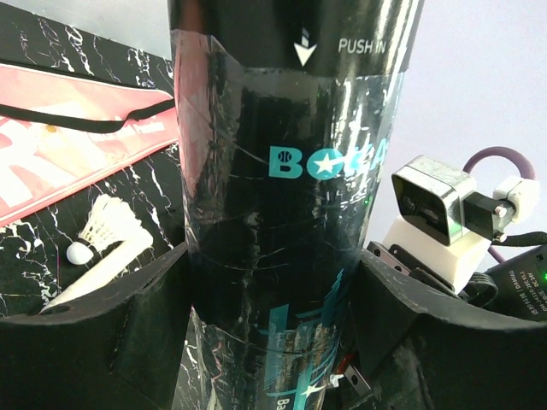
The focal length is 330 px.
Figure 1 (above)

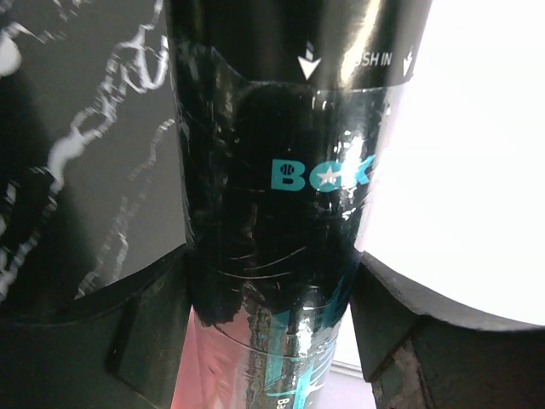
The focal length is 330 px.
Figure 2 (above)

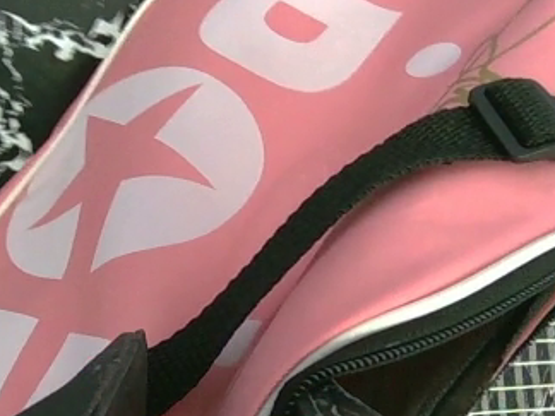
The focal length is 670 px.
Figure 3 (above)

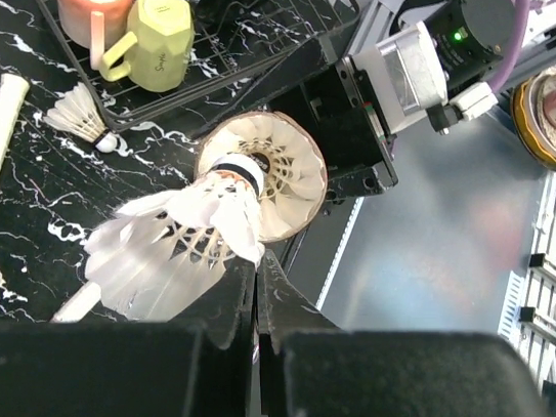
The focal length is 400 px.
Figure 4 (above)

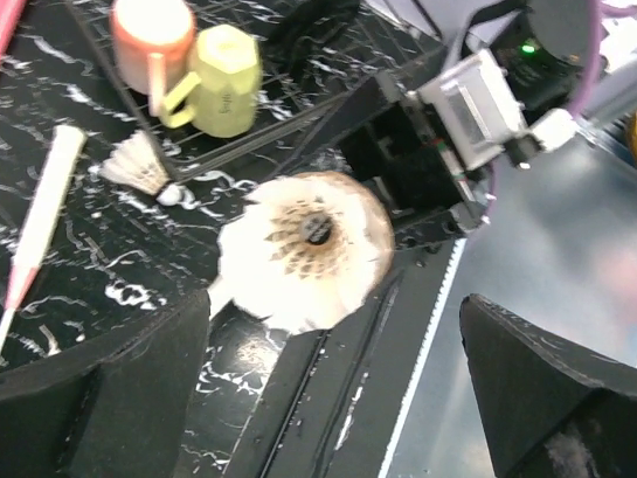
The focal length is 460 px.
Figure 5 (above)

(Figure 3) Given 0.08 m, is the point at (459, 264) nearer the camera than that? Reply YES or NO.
NO.
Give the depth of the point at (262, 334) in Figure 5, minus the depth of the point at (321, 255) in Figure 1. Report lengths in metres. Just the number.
0.439
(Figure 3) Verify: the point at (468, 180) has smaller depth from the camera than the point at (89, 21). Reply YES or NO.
YES.
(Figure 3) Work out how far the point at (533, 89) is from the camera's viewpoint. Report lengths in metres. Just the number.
0.160
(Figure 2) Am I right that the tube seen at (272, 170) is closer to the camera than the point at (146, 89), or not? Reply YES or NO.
YES.
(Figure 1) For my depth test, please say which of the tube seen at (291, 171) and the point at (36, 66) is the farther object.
point at (36, 66)
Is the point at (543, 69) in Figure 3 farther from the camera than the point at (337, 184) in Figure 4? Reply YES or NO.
NO.
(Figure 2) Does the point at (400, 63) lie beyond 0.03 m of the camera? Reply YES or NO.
YES.
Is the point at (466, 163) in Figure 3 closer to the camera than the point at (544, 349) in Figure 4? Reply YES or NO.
YES.
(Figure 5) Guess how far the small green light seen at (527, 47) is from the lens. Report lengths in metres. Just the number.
0.269
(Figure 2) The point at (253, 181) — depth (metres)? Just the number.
0.081
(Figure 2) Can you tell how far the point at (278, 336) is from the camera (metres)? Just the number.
0.108
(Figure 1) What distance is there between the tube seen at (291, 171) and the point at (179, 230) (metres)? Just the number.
0.498
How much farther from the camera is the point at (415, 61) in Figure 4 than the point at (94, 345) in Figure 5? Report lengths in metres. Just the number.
0.121
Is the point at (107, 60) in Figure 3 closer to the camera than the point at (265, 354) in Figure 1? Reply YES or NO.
NO.
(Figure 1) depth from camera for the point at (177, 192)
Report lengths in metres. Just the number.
0.583
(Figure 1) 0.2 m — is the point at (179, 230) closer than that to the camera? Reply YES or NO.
NO.
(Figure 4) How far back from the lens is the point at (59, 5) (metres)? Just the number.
0.456
